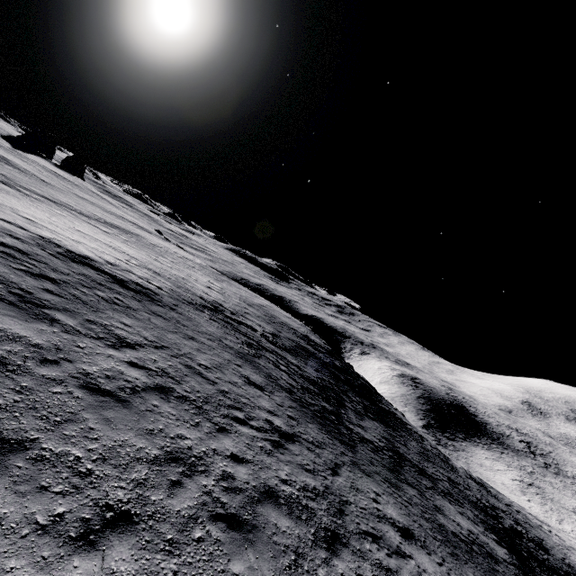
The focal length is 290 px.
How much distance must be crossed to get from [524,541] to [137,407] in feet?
99.8

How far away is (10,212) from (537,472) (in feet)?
346

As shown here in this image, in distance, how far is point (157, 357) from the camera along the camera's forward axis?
10.1m

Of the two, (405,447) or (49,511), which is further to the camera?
(405,447)

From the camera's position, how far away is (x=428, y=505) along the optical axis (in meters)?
15.1

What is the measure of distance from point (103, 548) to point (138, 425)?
9.06 feet

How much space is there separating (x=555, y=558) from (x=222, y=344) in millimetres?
31139

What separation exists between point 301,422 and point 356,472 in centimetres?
307

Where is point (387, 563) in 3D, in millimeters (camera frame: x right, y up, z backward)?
(2865, -7947, -8297)

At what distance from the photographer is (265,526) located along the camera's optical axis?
6492mm

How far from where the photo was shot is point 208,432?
8.16m

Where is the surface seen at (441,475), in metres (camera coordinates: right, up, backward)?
(11.73, -14.34, -22.02)

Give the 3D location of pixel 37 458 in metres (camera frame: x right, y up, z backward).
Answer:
(-4.10, -2.79, -4.71)

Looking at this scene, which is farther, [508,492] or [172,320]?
[508,492]

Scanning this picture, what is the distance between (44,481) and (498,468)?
85807 millimetres

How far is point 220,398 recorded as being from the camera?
10.3 m

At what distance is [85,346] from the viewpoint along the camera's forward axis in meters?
8.20

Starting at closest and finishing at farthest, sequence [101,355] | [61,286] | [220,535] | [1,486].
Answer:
[1,486], [220,535], [101,355], [61,286]

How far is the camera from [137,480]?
5.48 meters

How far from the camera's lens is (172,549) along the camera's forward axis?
188 inches

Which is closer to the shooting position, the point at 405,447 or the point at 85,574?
the point at 85,574

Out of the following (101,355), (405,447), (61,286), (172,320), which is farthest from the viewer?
(405,447)

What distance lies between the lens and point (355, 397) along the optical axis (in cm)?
2450
